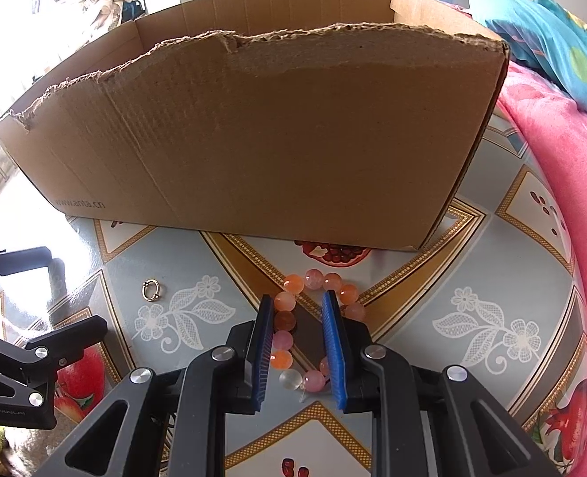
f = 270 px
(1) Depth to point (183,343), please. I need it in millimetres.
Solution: Estimated at 124 millimetres.
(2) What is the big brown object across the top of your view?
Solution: A cardboard box
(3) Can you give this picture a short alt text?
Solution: Robot gripper over beads near a box
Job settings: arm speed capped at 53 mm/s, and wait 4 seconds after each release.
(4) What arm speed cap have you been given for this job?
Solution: My arm speed is capped at 53 mm/s.
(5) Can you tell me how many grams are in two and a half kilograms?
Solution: 2,500 grams
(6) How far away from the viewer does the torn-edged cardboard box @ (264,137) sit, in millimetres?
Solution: Approximately 91 millimetres.
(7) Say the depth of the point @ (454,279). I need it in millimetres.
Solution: Roughly 123 millimetres from the viewpoint.
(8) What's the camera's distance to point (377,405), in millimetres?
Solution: Around 65 millimetres.
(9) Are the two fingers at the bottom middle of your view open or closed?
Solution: They are open, with a gap between them.
